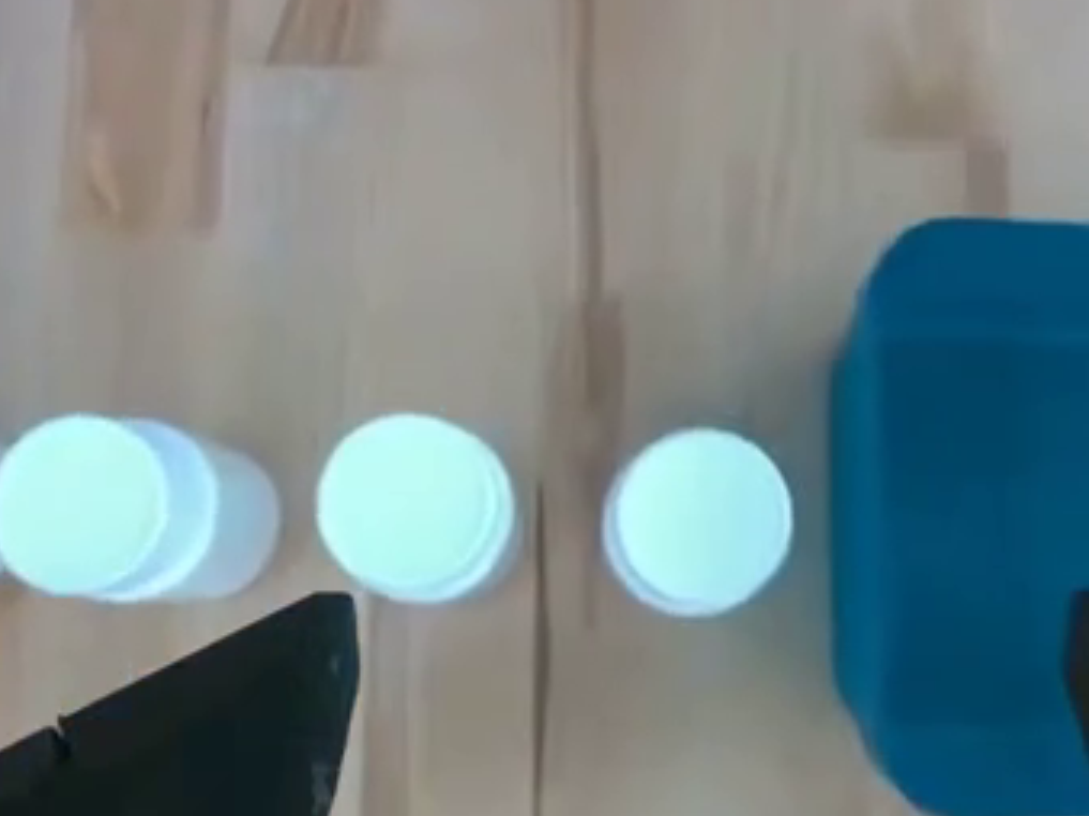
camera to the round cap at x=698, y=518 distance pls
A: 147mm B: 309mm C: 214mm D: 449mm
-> C
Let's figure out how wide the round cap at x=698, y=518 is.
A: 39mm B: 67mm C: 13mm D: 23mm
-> A
